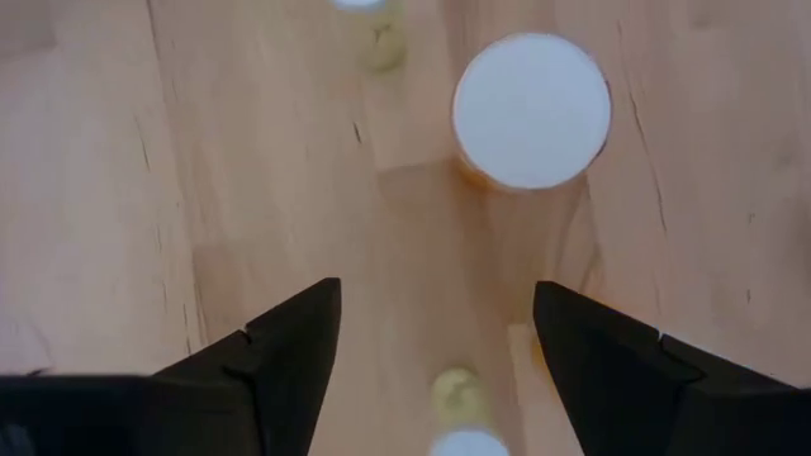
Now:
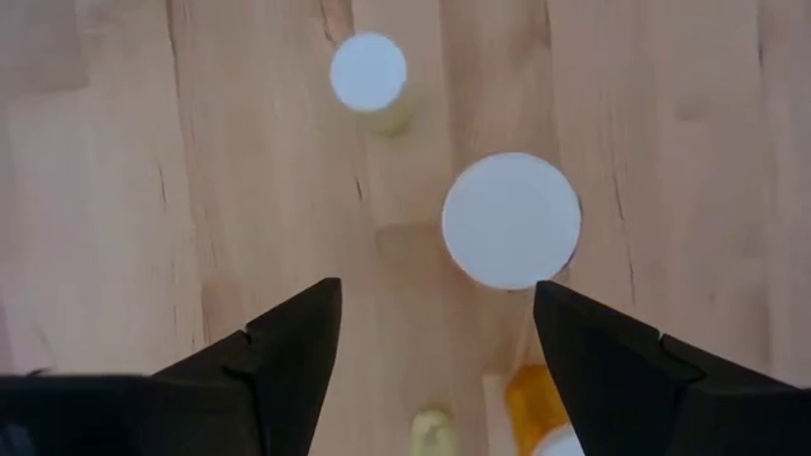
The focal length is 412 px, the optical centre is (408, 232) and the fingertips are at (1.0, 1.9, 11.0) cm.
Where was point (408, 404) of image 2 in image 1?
[427, 363]
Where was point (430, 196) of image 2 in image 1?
[432, 133]
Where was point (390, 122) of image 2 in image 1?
[386, 56]
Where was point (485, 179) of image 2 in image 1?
[499, 66]
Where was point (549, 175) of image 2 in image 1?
[570, 53]
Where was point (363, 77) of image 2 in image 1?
out of view
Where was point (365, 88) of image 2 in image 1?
out of view
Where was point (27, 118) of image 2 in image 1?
out of view
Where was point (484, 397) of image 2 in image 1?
[511, 350]
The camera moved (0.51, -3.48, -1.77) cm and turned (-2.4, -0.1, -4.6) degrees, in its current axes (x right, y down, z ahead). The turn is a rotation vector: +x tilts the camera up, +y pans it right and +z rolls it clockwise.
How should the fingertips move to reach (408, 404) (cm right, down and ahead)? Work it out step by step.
In image 1: (427, 363)
Lens distortion: small
With the camera's turn undone = (427, 363) rotated by (2.4, 0.1, 4.6) degrees = (418, 345)
Parallax in y = 345 − 404 = -59 px
Pixels from centre = 345 − 232 = 113 px
Depth = (focal length × move down − pixels from centre × move ahead) ÷ parallax = (412 × (-3.48) − 113 × (-1.77)) ÷ (-59) = (-1433.76 − (-200.01)) ÷ (-59) = -1233.75 ÷ (-59) = 20.9 cm
Right of the camera = (x − centre x) × depth ÷ focal length = (408 − 408) × 20.9 ÷ 412 = 0.0 cm
Down from the camera = (y − centre y) × depth ÷ focal length = (404 − 232) × 20.9 ÷ 412 = 8.7 cm
Offset = (right, down, depth) − fingertips = (0.0, 8.7, 20.9) − (1.0, 1.9, 11.0) = (-1.0, 6.8, 9.9) cm
Between the fingers? no
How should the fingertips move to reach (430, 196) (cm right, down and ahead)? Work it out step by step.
In image 1: (432, 133)
Lens distortion: small
With the camera's turn undone = (432, 133) rotated by (2.4, 0.1, 4.6) degrees = (442, 117)
Parallax in y = 117 − 196 = -79 px
Pixels from centre = 117 − 232 = -115 px
Depth = (focal length × move down − pixels from centre × move ahead) ÷ parallax = (412 × (-3.48) − (-115) × (-1.77)) ÷ (-79) = (-1433.76 − 203.55) ÷ (-79) = -1637.31 ÷ (-79) = 20.7 cm
Right of the camera = (x − centre x) × depth ÷ focal length = (430 − 408) × 20.7 ÷ 412 = 1.1 cm
Down from the camera = (y − centre y) × depth ÷ focal length = (196 − 232) × 20.7 ÷ 412 = -1.8 cm
Offset = (right, down, depth) − fingertips = (1.1, -1.8, 20.7) − (1.0, 1.9, 11.0) = (0.1, -3.7, 9.7) cm
Between the fingers? no
